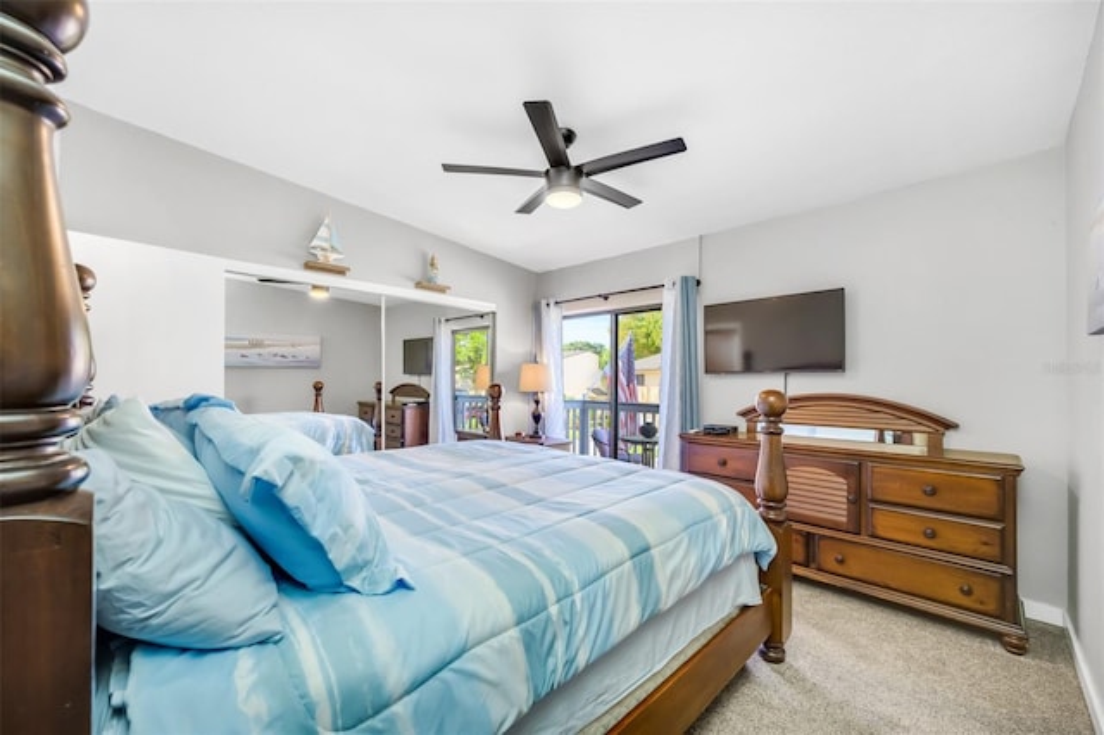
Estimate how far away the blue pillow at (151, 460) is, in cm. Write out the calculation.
Opposite edges: (71, 438), (232, 522)
Physical span ~ 37.0 cm
Span in pixels = sqrt((232 - 71)**2 + (522 - 438)**2) = 182 px
Focal length ~ 450 px
Distance = focal length * physical span / span in pixels = 450 * 37.0 / 182 = 91.5 cm
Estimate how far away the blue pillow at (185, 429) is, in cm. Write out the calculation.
Opposite edges: (150, 408), (197, 454)
Physical span ~ 18.1 cm
Span in pixels = sqrt((197 - 150)**2 + (454 - 408)**2) = 66 px
Distance = focal length * physical span / span in pixels = 450 * 18.1 / 66 = 123.4 cm
